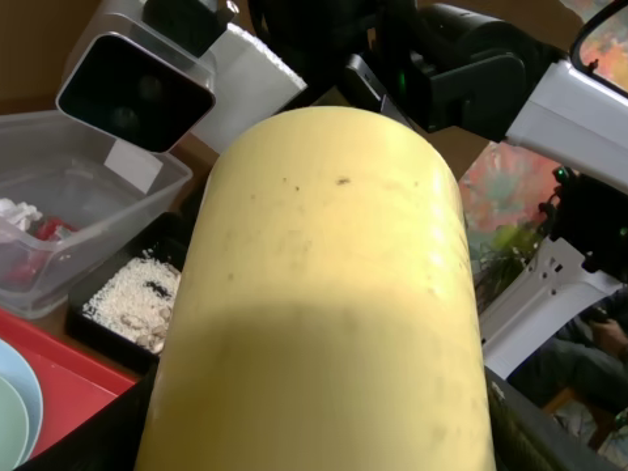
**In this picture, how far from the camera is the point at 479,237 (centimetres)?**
244.9 centimetres.

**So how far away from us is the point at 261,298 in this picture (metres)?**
I'd say 0.066 metres.

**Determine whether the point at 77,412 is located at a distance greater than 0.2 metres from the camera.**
yep

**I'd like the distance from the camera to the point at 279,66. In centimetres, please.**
I'd say 16.9 centimetres.

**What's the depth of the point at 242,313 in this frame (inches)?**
Depth: 2.6 inches.

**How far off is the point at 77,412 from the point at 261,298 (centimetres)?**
Just about 40.9 centimetres.

